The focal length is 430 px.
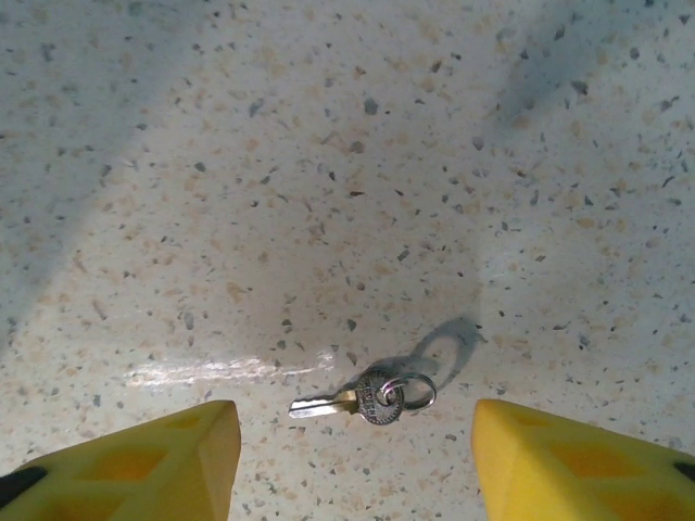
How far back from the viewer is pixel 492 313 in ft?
0.378

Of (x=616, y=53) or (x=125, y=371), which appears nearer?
(x=616, y=53)

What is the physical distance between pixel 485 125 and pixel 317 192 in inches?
1.77

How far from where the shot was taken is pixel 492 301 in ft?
0.375

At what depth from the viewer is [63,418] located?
0.131 m

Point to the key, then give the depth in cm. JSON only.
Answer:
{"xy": [364, 398], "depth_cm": 12.1}

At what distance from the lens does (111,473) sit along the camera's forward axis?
0.072 metres

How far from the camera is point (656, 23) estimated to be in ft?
0.317

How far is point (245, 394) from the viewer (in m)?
0.126

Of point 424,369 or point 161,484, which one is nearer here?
point 161,484

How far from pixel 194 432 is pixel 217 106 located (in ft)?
0.252

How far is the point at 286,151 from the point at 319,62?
2.3cm

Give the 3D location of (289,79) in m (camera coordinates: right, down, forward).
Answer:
(-0.015, -0.046, 0.104)

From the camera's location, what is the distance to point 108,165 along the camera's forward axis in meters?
0.112

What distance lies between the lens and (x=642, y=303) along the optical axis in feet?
0.368

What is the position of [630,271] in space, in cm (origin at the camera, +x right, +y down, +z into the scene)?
(7.4, 0.2, 11.0)

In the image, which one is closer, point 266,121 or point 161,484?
point 161,484

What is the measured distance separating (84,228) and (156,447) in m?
0.073
